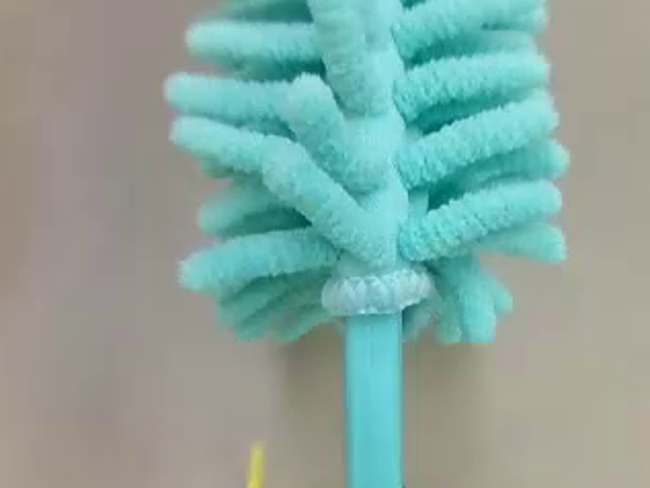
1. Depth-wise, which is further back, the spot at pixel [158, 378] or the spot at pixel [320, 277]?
Of the pair the spot at pixel [158, 378] and the spot at pixel [320, 277], the one farther out is the spot at pixel [158, 378].
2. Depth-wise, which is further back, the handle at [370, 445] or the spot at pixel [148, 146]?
Of the pair the handle at [370, 445] and the spot at pixel [148, 146], the one farther out is the spot at pixel [148, 146].
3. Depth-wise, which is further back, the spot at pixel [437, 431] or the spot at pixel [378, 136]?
Of the pair the spot at pixel [437, 431] and the spot at pixel [378, 136], the one farther out is the spot at pixel [437, 431].
